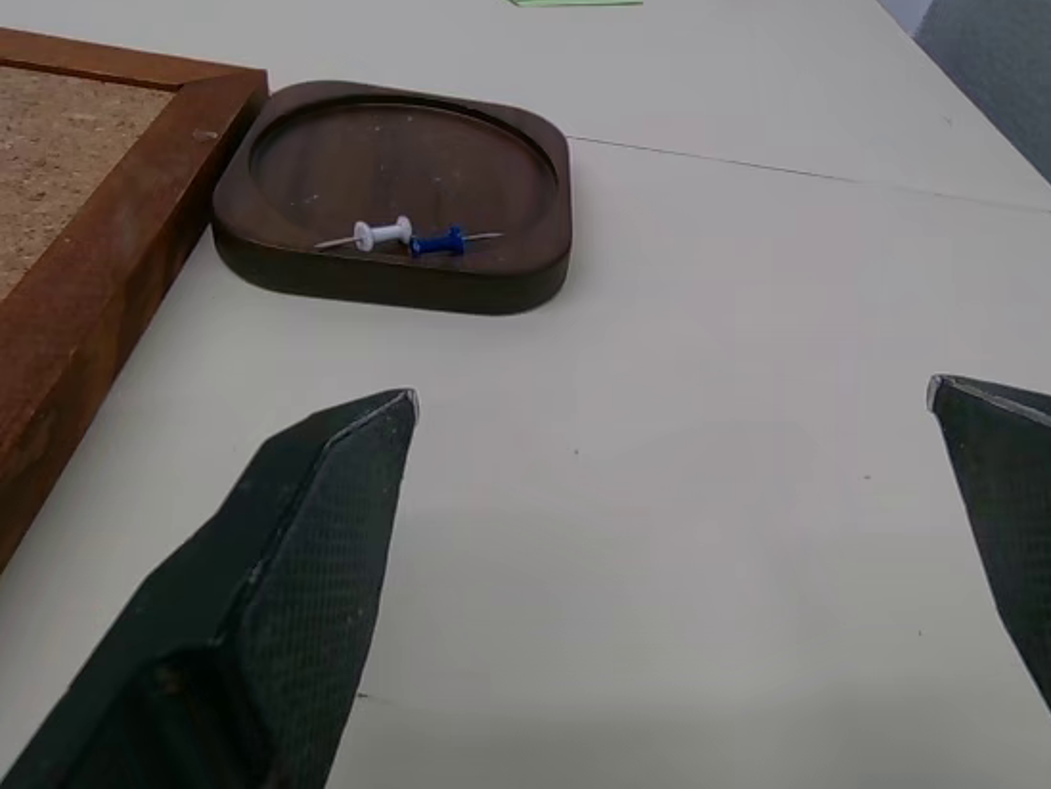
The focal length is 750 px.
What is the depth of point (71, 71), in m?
0.207
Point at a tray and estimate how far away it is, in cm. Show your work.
Position in the image: (391, 198)
Edge pixels: (221, 177), (573, 216)
Span in the image = √((573 − 221)² + (216 − 177)²) = 354 px
Actual span ≈ 9.1 cm
Depth = focal length × actual span / span in the image = 750 × 9.1 / 354 = 19.3 cm
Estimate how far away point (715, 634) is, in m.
0.135
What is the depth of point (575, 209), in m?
0.238
